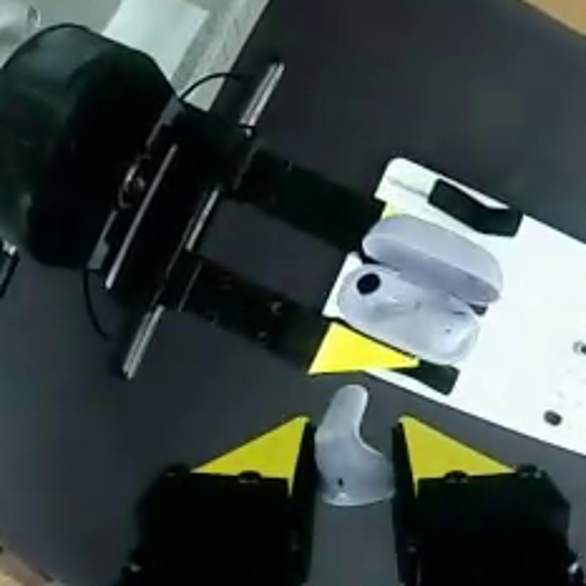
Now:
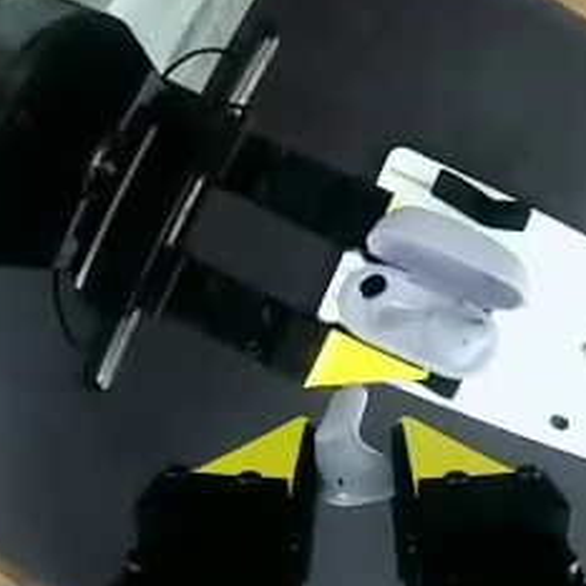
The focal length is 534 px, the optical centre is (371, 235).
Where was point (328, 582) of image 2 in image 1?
[332, 573]
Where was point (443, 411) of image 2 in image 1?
[441, 407]
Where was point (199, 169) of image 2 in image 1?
[215, 182]
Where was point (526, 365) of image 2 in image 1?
[520, 362]
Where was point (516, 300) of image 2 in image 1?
[494, 296]
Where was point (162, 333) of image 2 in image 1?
[182, 325]
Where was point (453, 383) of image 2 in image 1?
[448, 375]
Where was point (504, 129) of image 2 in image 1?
[497, 140]
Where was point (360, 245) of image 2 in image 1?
[358, 248]
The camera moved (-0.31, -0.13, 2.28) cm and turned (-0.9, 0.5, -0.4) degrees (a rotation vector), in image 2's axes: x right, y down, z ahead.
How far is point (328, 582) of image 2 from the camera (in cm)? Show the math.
In image 1: (332, 573)
Lens distortion: too large to triangulate
Depth ≈ 35.3 cm
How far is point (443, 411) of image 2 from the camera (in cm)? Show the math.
In image 1: (441, 407)
Lens distortion: too large to triangulate
Depth ≈ 37.3 cm
